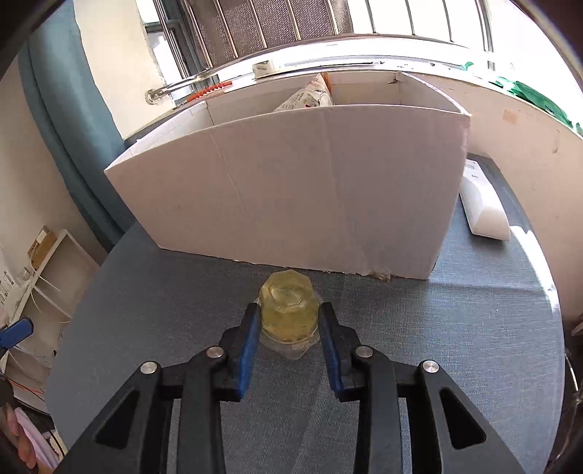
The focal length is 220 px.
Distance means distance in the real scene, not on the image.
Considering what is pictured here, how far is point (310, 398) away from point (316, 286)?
82mm

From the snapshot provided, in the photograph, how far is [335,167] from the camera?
9.2cm

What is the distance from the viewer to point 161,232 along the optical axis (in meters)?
0.20

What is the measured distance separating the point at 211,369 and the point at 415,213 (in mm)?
111

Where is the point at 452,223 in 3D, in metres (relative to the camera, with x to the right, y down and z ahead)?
(0.159, -0.027, 0.171)

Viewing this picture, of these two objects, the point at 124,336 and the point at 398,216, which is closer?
the point at 398,216

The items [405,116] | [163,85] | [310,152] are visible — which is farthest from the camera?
[163,85]

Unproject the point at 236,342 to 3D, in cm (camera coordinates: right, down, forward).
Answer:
(-2.1, 3.7, 8.5)

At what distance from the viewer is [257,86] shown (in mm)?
234

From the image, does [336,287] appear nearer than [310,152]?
No

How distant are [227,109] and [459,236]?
13.01 inches

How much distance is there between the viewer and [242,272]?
19.3 cm

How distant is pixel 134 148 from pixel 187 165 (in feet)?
0.51

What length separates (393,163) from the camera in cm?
8.1

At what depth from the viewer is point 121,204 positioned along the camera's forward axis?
1.656 ft

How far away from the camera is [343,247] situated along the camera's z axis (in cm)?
13.1

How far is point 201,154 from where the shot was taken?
0.11 metres

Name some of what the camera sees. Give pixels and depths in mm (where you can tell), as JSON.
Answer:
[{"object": "snack bag", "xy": [310, 96], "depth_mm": 186}, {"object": "white box", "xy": [292, 190], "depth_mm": 109}, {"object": "white block", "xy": [483, 204]}]
